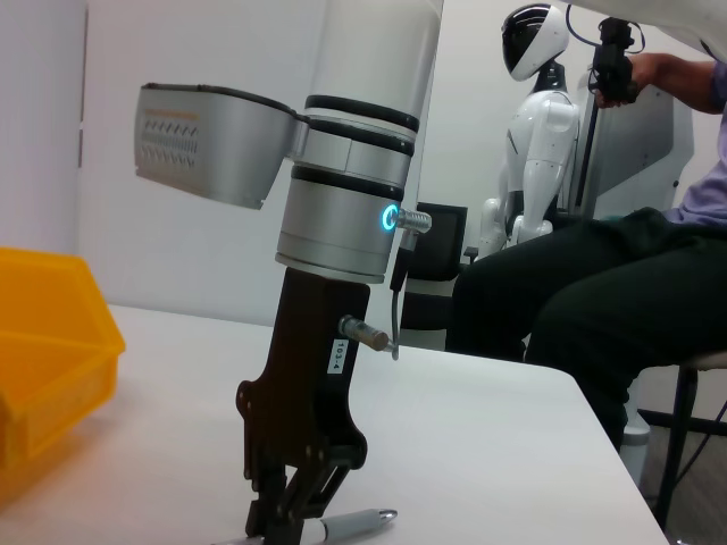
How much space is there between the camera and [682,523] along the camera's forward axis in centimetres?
181.0

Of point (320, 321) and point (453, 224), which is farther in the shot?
point (453, 224)

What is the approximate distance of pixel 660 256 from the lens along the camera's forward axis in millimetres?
1039

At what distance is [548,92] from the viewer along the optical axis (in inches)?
73.97

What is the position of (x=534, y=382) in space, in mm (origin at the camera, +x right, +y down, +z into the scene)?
(187, 112, 727)

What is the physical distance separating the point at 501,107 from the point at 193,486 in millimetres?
2346

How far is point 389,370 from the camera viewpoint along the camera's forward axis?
70.5cm

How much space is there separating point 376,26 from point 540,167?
1.592 meters

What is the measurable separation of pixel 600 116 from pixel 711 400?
1.203m

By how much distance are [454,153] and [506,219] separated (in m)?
0.591

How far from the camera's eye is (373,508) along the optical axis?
0.436 m

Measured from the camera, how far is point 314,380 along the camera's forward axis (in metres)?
0.318

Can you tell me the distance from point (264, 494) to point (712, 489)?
207.2 cm

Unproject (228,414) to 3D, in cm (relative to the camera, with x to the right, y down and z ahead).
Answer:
(-10.1, 11.1, 55.2)

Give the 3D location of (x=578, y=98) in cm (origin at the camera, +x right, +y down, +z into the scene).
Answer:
(69.1, -55.0, 216.0)

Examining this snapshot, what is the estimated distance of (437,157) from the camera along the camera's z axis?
8.612 feet

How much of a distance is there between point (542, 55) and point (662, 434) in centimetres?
142.7

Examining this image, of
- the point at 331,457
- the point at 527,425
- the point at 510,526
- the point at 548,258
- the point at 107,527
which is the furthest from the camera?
the point at 548,258

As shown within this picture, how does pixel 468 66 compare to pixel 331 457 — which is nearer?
pixel 331 457

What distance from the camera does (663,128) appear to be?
1916 mm

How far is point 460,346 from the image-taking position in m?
1.292

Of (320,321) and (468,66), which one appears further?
(468,66)

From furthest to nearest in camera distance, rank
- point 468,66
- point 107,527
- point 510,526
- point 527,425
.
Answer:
point 468,66, point 527,425, point 510,526, point 107,527
